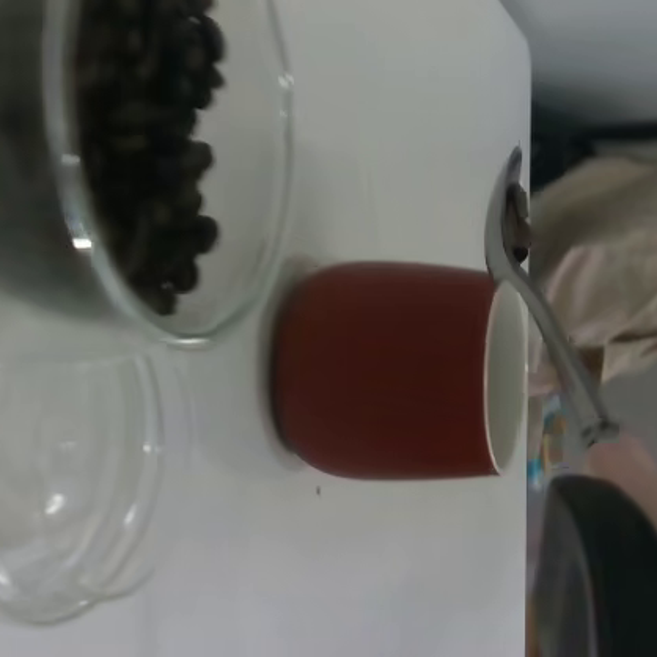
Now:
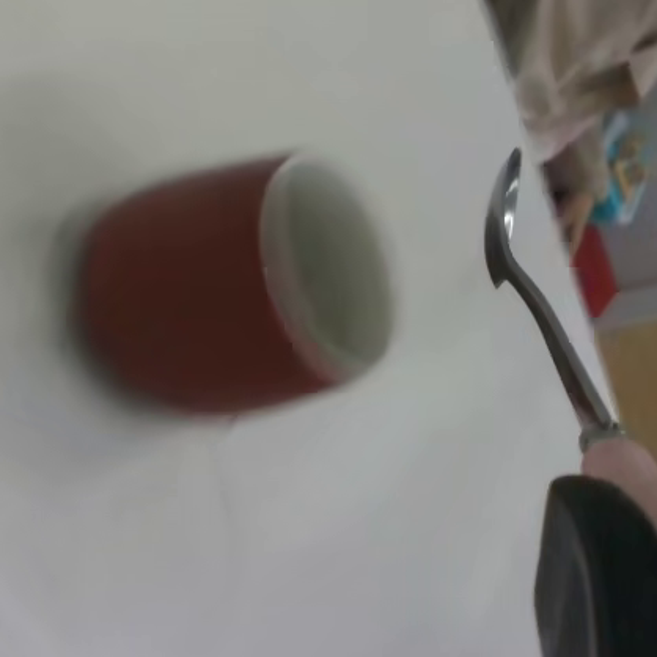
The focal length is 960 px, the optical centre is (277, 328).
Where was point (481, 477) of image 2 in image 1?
[438, 644]
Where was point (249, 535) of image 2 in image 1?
[304, 594]
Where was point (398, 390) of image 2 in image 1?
[413, 531]
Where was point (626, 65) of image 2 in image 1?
[600, 351]
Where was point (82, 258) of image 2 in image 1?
[289, 300]
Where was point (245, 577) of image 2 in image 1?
[292, 630]
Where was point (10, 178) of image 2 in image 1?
[272, 214]
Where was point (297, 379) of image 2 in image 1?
[464, 453]
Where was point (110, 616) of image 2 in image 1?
[216, 606]
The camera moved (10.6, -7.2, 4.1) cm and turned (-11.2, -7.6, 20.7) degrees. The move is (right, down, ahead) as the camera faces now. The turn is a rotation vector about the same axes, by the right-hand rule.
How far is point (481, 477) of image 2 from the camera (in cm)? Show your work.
In image 1: (438, 644)
Lens distortion: small
Corrected for the turn = (438, 644) rotated by (11.2, 7.6, -20.7) degrees = (631, 359)
Shift in x = 631 - 481 = 150 px
Pixels from centre = 631 - 277 = 354 px
Depth = (focal length * move right - pixels from centre * move ahead) / shift = (960 * 10.6 - 354 * 4.1) / 150 = (10176 - 1451.4) / 150 = 8724.6 / 150 = 58.2 cm
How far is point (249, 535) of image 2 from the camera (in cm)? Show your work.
In image 1: (304, 594)
Lens distortion: small
Corrected for the turn = (304, 594) rotated by (11.2, 7.6, -20.7) degrees = (486, 358)
Shift in x = 486 - 249 = 237 px
Pixels from centre = 486 - 277 = 209 px
Depth = (focal length * move right - pixels from centre * move ahead) / shift = (960 * 10.6 - 209 * 4.1) / 237 = (10176 - 856.9) / 237 = 9319.1 / 237 = 39.3 cm
